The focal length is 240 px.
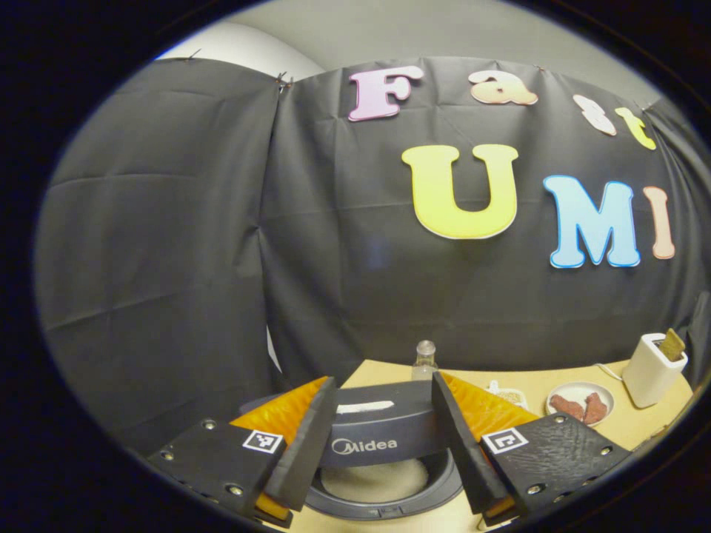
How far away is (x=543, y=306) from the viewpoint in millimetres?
531

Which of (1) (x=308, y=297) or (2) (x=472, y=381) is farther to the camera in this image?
(1) (x=308, y=297)

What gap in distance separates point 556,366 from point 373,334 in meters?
0.667

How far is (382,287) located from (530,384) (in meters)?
0.577

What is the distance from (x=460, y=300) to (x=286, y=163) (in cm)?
83.3

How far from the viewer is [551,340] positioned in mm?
520

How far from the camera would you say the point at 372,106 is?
0.702m

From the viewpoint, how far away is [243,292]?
775mm

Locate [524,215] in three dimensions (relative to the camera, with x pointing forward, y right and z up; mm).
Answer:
(530, 474, 171)

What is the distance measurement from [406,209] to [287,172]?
486 millimetres

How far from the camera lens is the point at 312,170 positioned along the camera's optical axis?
0.794 m

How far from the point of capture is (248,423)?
8.7 centimetres

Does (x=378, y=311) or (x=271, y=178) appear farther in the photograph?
(x=271, y=178)

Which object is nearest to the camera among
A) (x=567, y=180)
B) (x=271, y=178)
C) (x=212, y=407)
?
(x=567, y=180)

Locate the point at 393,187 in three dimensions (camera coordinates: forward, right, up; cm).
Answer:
(68.4, 11.2, 27.7)

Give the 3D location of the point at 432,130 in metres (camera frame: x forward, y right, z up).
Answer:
(0.622, 0.236, 0.508)

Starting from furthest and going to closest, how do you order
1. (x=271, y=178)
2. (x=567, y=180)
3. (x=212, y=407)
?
(x=271, y=178) → (x=212, y=407) → (x=567, y=180)

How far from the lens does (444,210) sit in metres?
0.617

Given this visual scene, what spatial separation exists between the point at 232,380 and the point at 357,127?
44.49 inches

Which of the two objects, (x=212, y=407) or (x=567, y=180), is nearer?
(x=567, y=180)

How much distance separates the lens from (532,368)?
55.2 cm

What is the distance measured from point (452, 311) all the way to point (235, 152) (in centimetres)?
100.4

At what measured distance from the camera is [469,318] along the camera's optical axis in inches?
24.83
